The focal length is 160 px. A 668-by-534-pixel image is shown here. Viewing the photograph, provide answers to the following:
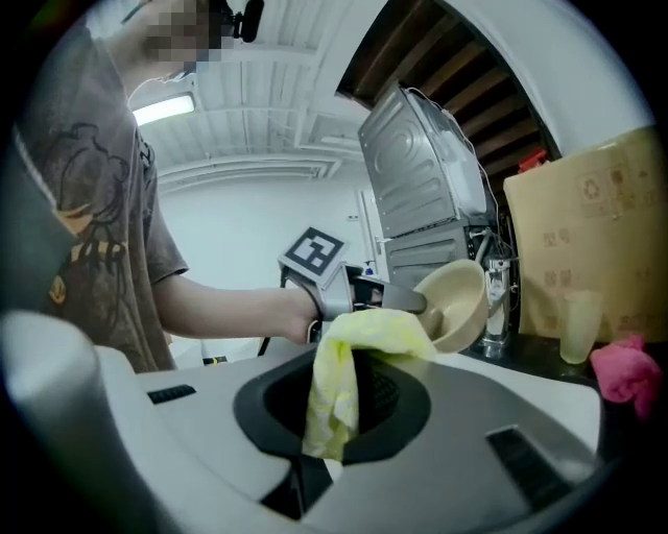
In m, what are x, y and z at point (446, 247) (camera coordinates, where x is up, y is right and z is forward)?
(0.068, 0.465, 0.576)

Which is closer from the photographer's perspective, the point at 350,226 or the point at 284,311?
the point at 284,311

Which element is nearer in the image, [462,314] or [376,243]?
[462,314]

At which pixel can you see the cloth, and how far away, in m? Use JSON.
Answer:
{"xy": [350, 366], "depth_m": 0.073}

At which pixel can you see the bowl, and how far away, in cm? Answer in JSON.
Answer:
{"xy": [458, 304], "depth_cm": 15.9}

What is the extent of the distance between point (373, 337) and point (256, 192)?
2.54 metres

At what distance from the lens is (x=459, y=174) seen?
0.48m

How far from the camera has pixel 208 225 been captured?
1808 millimetres

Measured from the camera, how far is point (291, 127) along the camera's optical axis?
62.04 inches

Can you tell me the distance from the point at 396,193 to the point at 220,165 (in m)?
2.23

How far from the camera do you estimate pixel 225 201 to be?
6.236ft

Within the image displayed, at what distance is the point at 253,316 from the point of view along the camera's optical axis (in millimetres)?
157

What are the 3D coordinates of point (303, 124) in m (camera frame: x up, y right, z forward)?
(1.463, -0.330, 1.314)

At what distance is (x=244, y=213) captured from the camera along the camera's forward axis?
198.7cm

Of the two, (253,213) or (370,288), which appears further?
(253,213)

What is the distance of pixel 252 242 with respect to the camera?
2.00m

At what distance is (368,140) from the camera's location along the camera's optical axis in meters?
0.85

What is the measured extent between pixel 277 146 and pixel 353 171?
1.34 metres

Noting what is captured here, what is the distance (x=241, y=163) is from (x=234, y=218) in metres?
0.77
